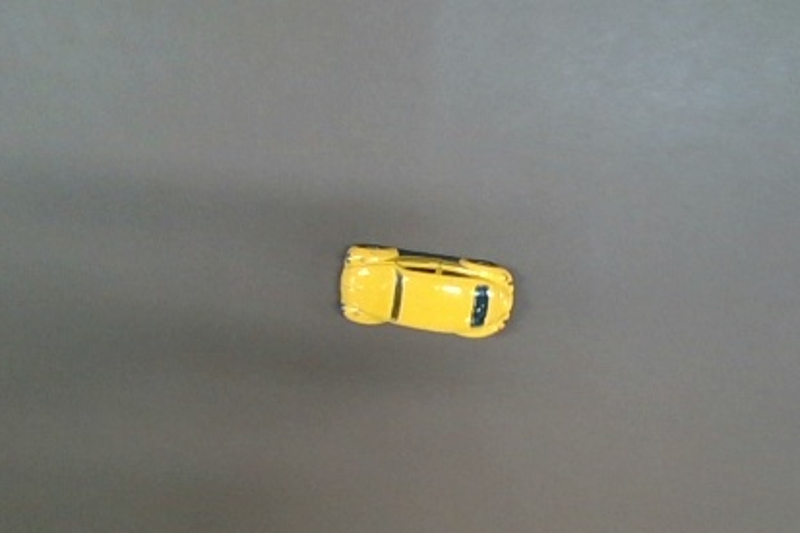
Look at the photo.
### If I'm looking through this camera, how far away is the yellow beetle car? Roughly is fine. Tell me briefly.
433 millimeters, roughly.

### Confirm or deny: the yellow beetle car is wider than 20 millimeters. Answer yes or no.
yes

### How long is the yellow beetle car please? Roughly is fine. Tell me briefly.
Approximately 101 millimeters.

